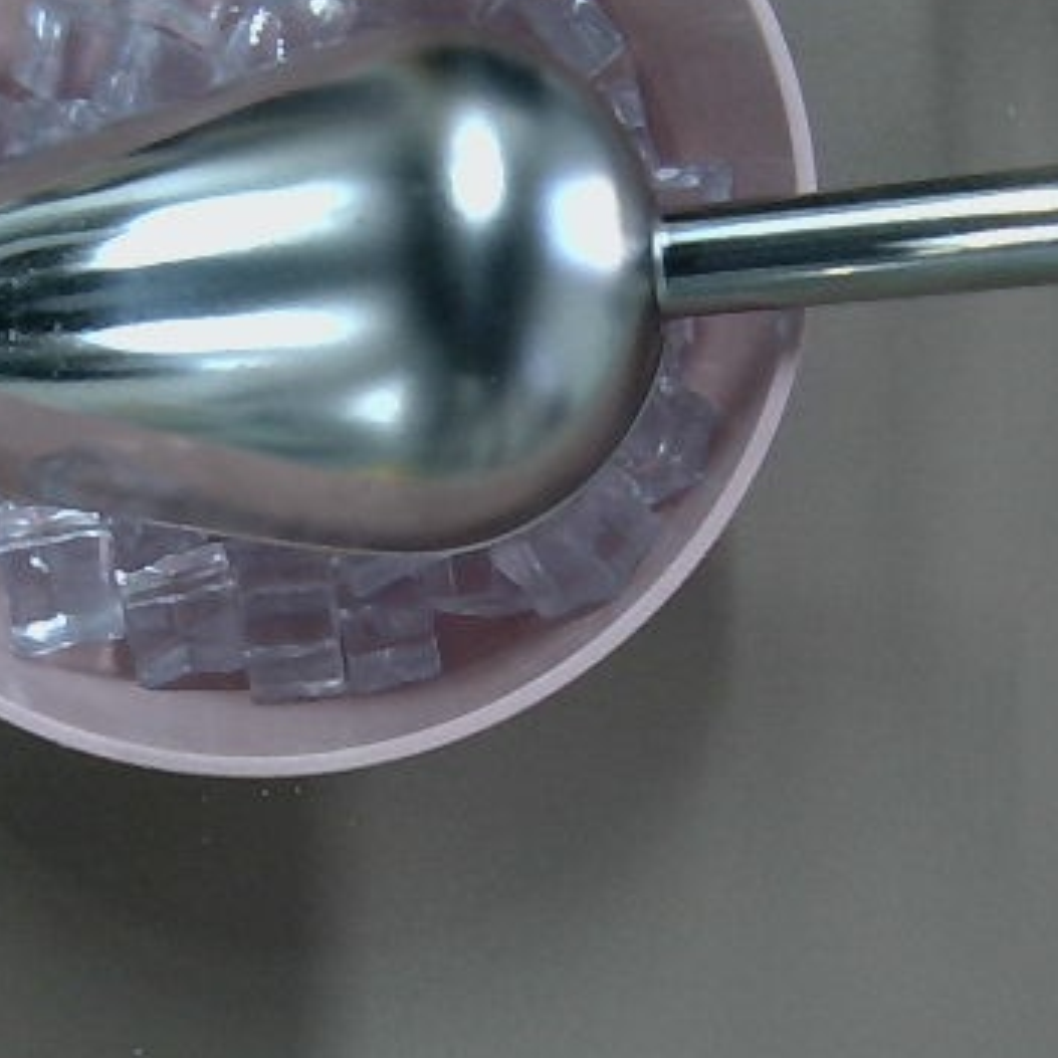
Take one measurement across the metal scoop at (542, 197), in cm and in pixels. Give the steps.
Real span ≈ 6.9 cm
Endpoints: (490, 46), (623, 431)
Span in the image = √((623 - 490)² + (431 - 46)²) = 407 px
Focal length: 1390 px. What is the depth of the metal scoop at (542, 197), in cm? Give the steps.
Depth = focal length × real span / span in the image = 1390 × 6.9 / 407 = 23.6 cm
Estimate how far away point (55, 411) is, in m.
0.254
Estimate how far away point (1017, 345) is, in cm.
34.8
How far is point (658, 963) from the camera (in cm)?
34.0
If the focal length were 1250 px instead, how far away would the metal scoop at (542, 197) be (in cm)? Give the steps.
Depth = focal length × real span / span in the image = 1250 × 6.9 / 407 = 21.2 cm
